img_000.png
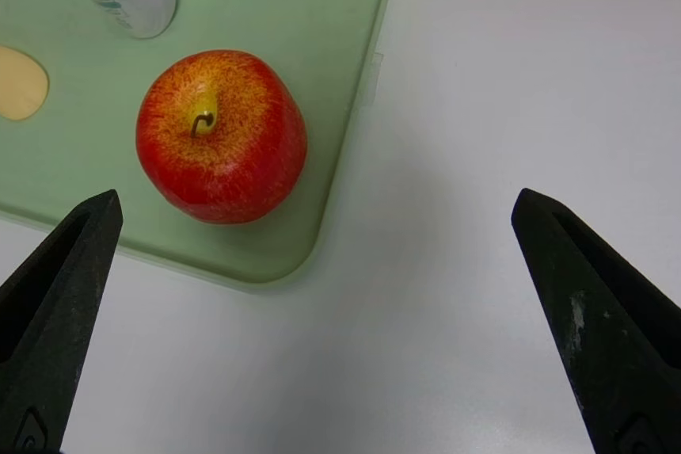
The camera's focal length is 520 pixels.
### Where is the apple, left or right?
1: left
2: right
1

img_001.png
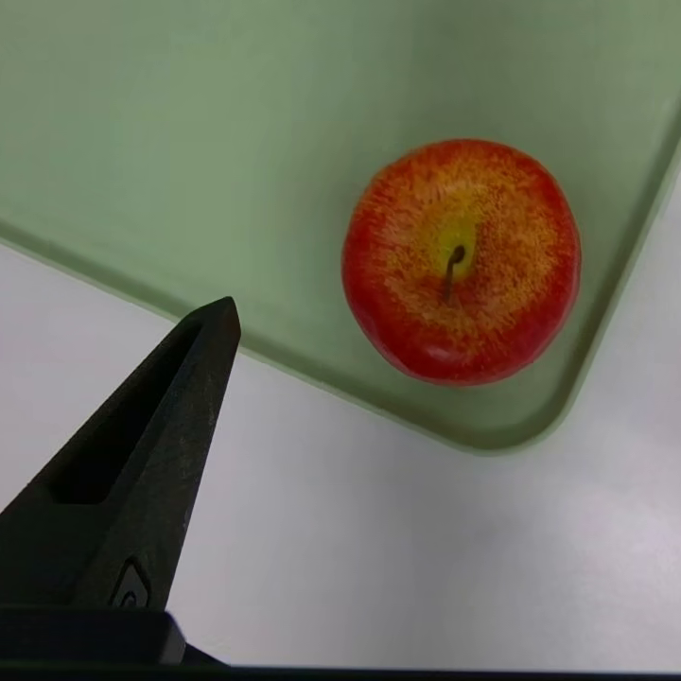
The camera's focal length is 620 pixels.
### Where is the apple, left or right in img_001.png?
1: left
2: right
2

